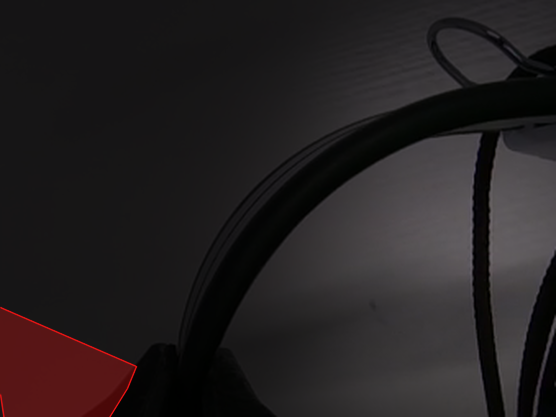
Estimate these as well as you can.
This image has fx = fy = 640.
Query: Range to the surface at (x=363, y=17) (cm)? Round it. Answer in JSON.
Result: {"value_cm": 31}
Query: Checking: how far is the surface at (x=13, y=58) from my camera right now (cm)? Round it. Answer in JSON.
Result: {"value_cm": 32}
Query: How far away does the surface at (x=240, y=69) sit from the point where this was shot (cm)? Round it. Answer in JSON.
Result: {"value_cm": 31}
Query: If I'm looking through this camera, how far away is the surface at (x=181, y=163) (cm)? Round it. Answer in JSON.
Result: {"value_cm": 31}
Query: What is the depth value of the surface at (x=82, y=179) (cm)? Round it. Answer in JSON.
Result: {"value_cm": 32}
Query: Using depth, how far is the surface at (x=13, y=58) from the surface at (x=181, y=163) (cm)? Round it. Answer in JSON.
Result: {"value_cm": 10}
